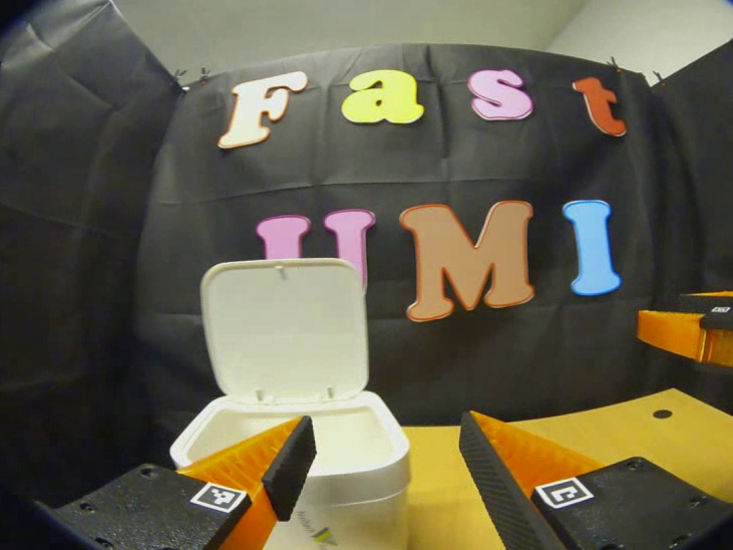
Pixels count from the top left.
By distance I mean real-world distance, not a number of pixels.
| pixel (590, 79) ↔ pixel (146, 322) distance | 63.4 in. |
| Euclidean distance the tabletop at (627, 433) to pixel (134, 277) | 52.8 in. |
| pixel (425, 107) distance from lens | 29.0 in. |
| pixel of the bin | (311, 495) |
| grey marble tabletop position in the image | No grey marble tabletop in view. |
